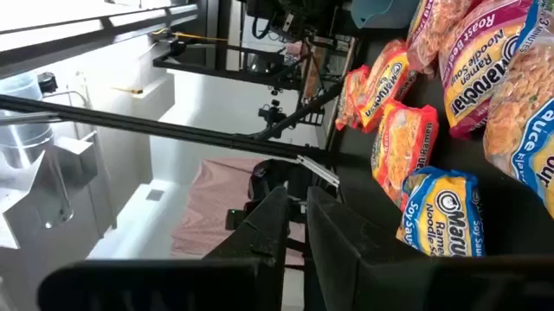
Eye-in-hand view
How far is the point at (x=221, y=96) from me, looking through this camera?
433.5 centimetres
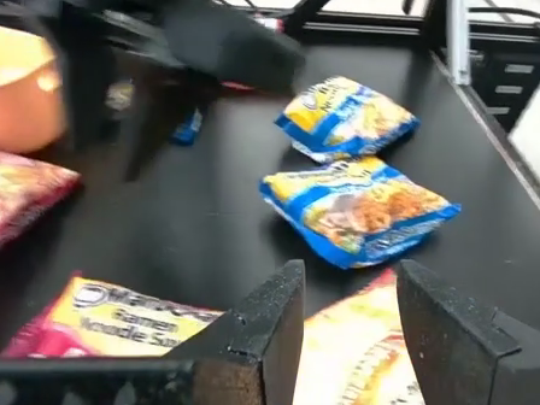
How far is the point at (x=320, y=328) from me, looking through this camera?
24.5 centimetres
